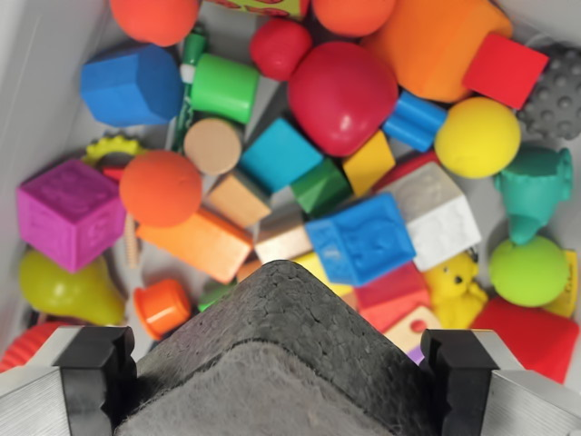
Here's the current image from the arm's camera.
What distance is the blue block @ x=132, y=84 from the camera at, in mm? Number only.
315
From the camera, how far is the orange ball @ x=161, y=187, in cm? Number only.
33.1
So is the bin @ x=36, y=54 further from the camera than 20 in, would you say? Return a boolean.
false
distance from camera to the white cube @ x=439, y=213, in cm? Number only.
34.8
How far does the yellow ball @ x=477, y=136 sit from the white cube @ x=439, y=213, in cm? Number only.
6.3
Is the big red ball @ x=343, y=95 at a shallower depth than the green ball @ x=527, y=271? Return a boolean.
true
